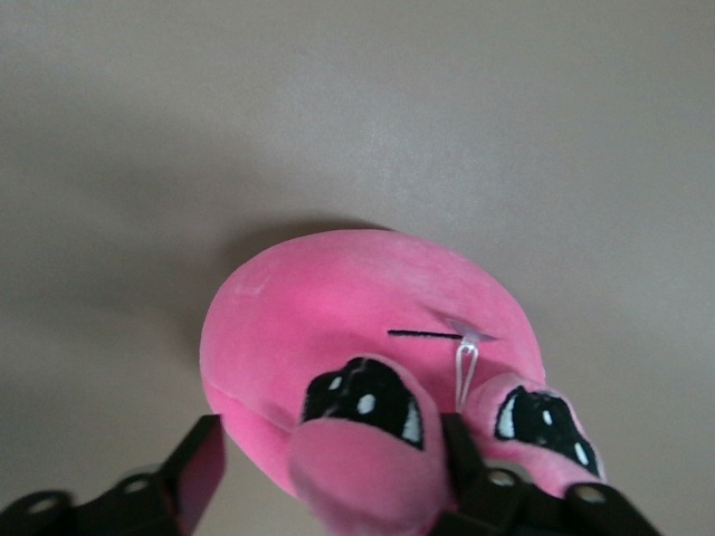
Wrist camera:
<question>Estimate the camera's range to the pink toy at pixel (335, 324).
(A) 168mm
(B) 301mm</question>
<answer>(A)</answer>
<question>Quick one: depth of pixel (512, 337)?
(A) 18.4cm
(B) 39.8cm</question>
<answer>(A)</answer>
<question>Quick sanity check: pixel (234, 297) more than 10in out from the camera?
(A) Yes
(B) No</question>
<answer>(B)</answer>
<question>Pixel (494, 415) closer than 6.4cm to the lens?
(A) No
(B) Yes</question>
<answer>(A)</answer>
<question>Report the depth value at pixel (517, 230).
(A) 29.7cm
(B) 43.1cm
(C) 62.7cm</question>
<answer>(A)</answer>
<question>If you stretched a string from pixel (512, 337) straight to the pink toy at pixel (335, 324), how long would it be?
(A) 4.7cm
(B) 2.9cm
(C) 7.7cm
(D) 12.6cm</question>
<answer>(C)</answer>
